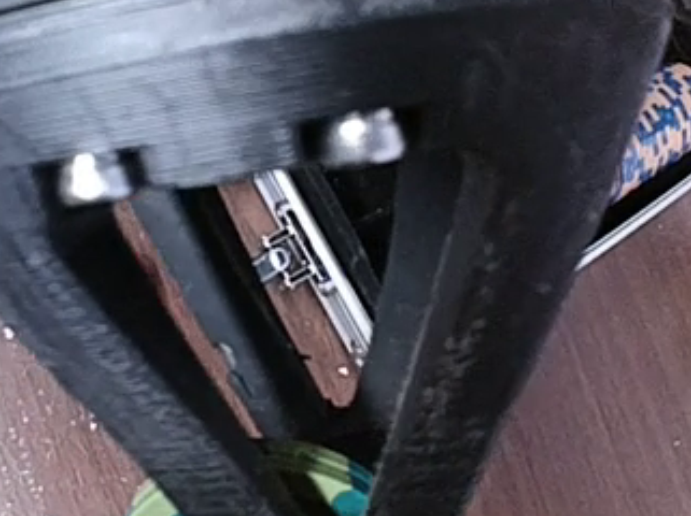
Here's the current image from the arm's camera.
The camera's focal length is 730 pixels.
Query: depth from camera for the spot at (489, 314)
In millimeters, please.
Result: 62 mm
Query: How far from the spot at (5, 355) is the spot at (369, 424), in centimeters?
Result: 17.4 cm
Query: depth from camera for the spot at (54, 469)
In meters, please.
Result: 0.233 m
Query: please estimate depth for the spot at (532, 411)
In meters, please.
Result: 0.287 m
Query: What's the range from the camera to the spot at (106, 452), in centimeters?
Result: 24.0 cm
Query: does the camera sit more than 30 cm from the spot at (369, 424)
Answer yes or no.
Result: no
